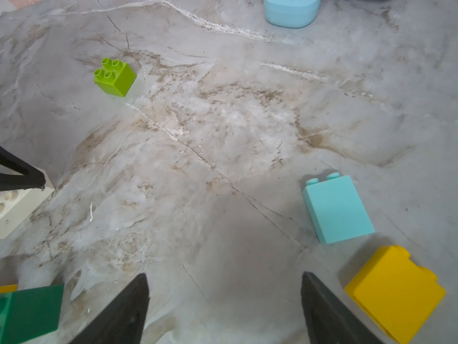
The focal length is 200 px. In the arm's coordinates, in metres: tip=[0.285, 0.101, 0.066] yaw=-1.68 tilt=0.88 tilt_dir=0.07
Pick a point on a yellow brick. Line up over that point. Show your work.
Yellow brick: at (395, 293)
Spot straight below the gripper: (242, 276)
Gap right in the image ≈ 0.092 m
Gap up in the image ≈ -0.005 m
Image right, in the arm's axes = (cos(yaw), sin(yaw)) = (cos(-1.68), sin(-1.68)) = (-0.109, -0.994)
Image up, in the arm's axes = (-sin(yaw), cos(yaw)) = (0.994, -0.109)
Move = gap right * image right + gap up * image up = 0.092 * (-0.109, -0.994) + (-0.005) * (0.994, -0.109) = (-0.015, -0.091) m
Target = tip + move = (0.285, 0.101) + (-0.015, -0.091) = (0.270, 0.010) m
Length of the move = sqrt((-0.015)^2 + (-0.091)^2) = 0.092 m
Already lined up (within 0.02 m)? 0.092 >= 0.02, so no
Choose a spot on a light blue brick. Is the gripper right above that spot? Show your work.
Light blue brick: at (339, 209)
Spot straight below the gripper: (242, 276)
Gap right in the image ≈ 0.070 m
Gap up in the image ≈ 0.041 m
Image right, in the arm's axes = (cos(yaw), sin(yaw)) = (cos(-1.68), sin(-1.68)) = (-0.109, -0.994)
Image up, in the arm's axes = (-sin(yaw), cos(yaw)) = (0.994, -0.109)
Move = gap right * image right + gap up * image up = 0.070 * (-0.109, -0.994) + 0.041 * (0.994, -0.109) = (0.033, -0.074) m
Target = tip + move = (0.285, 0.101) + (0.033, -0.074) = (0.318, 0.027) m
Length of the move = sqrt(0.033^2 + (-0.074)^2) = 0.081 m
Lined up (within 0.02 m)? 0.081 >= 0.02, so no
